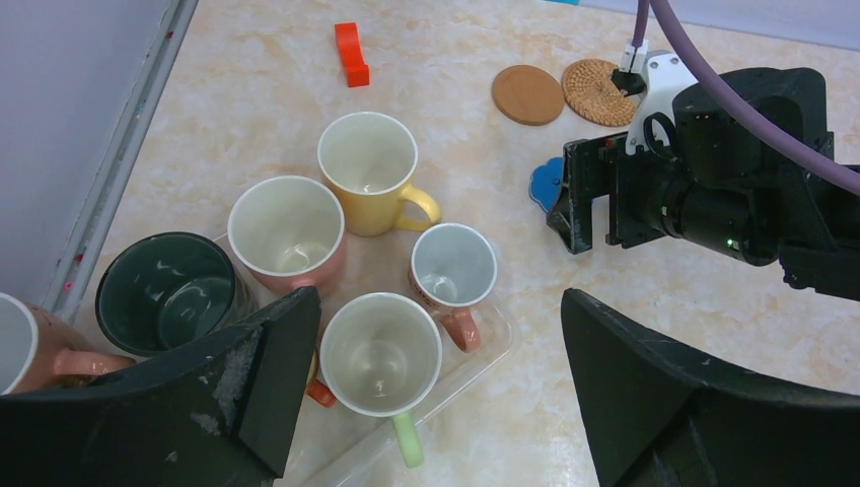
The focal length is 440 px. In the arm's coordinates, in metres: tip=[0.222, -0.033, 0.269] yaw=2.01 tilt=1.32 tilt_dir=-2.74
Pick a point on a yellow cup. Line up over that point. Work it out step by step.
Yellow cup: at (369, 167)
Where the gripper would land: (397, 390)
Error right in the picture ≈ -0.036 m
Error up in the picture ≈ 0.203 m
Picture right, in the arm's axes = (cos(yaw), sin(yaw)) = (cos(2.01), sin(2.01)) = (-0.425, 0.905)
Picture up, in the arm's axes = (-sin(yaw), cos(yaw)) = (-0.905, -0.425)
Move = error right × picture right + error up × picture up = -0.036 × (-0.425, 0.905) + 0.203 × (-0.905, -0.425) = (-0.168, -0.119) m
New position = tip + move = (0.222, -0.033) + (-0.168, -0.119) = (0.054, -0.152) m
Length of the move = √((-0.168)² + (-0.119)²) = 0.206 m
Already lined up (within 0.02 m)? 0.206 ≥ 0.02, so no
